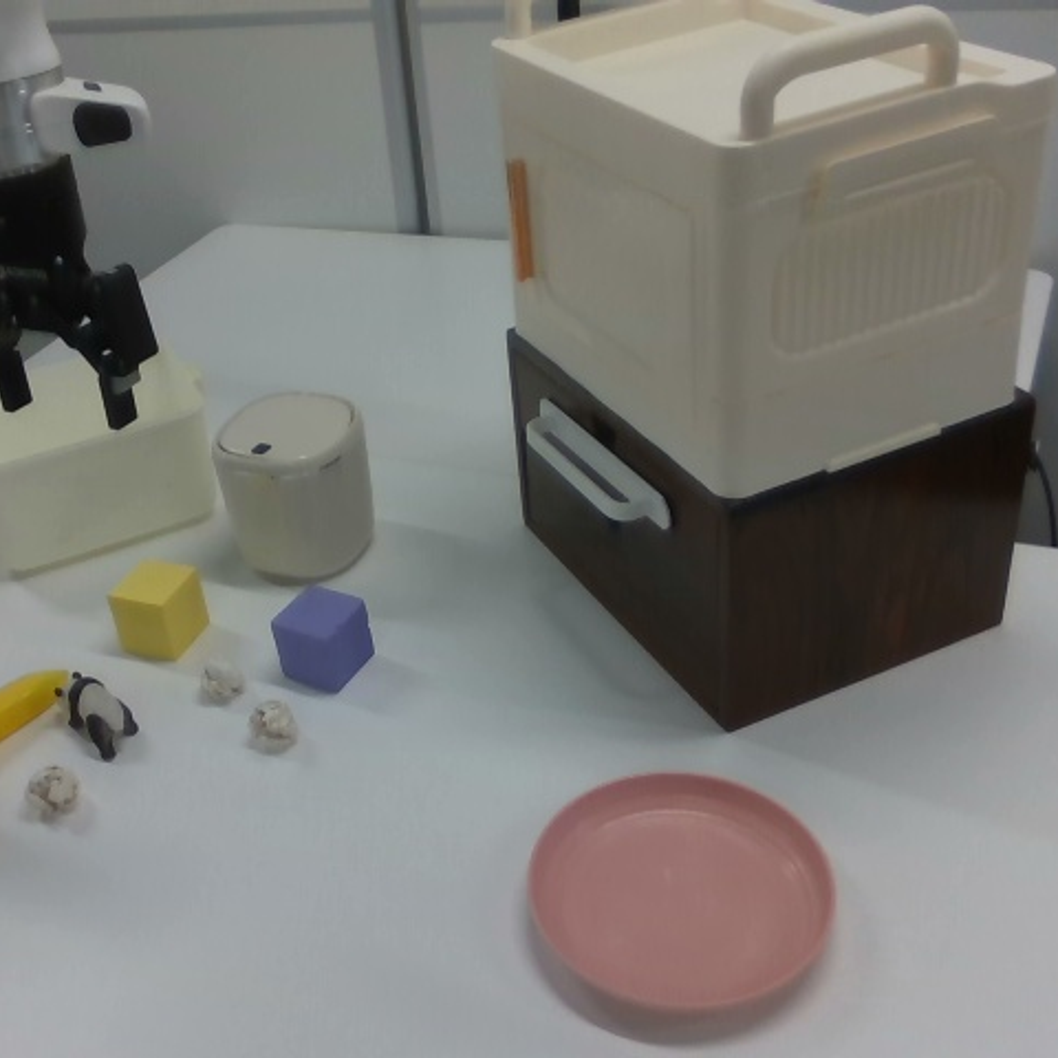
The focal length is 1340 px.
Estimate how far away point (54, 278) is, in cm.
81.0
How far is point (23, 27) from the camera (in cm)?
74.2
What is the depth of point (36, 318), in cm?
83.4
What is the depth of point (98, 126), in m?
0.77
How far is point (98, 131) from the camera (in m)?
0.77
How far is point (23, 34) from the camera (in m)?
0.74
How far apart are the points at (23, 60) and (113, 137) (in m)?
0.06
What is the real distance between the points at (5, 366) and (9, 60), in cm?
21.3
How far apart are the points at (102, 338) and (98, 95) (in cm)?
14.8
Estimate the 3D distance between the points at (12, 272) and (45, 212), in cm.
5.8
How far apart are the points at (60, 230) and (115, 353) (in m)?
0.08
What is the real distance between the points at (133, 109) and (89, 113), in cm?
2.5
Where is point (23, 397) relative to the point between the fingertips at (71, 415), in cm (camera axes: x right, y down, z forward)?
-3.7, -1.4, 2.0
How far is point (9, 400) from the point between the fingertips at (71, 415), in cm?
4.6
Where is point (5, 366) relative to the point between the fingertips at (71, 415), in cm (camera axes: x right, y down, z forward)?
-4.4, -3.2, 0.2
